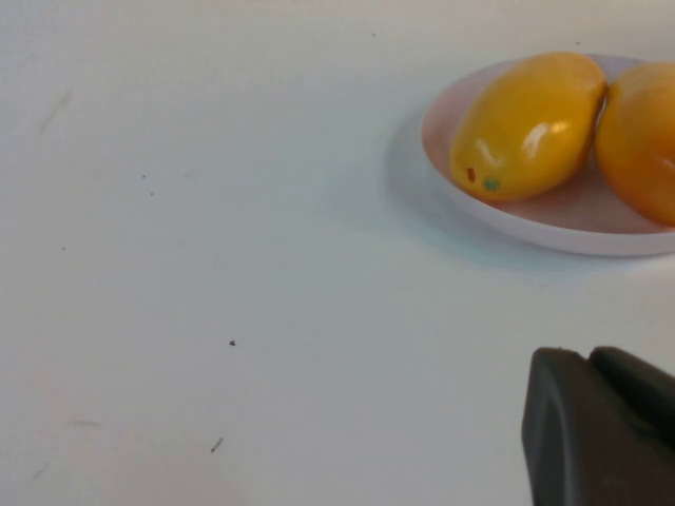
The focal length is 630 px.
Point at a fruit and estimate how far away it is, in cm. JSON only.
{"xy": [523, 137], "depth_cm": 29.8}
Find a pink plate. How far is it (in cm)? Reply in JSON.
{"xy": [580, 216], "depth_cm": 32.0}
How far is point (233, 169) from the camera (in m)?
0.40
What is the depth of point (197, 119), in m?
0.45
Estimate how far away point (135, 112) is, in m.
0.47
